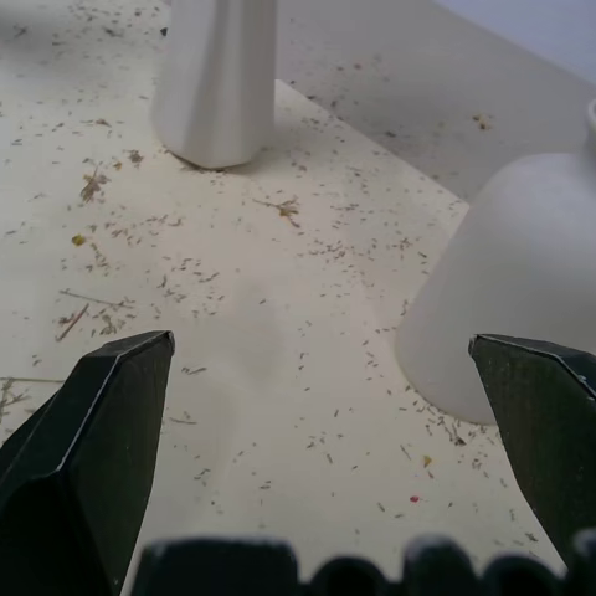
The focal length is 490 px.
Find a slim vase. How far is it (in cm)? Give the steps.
Pixel: (217, 81)
Endpoints: (159, 81), (273, 86)
Apparent span = sqrt((273 - 159)^2 + (86 - 81)^2) = 114 px
True span ≈ 6.8 cm
Depth = focal length * true span / apparent span = 490 * 6.8 / 114 = 29.2 cm
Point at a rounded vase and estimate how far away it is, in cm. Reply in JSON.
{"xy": [564, 266], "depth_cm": 16.7}
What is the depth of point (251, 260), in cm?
27.3
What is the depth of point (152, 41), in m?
0.413
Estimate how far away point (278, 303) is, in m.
0.257
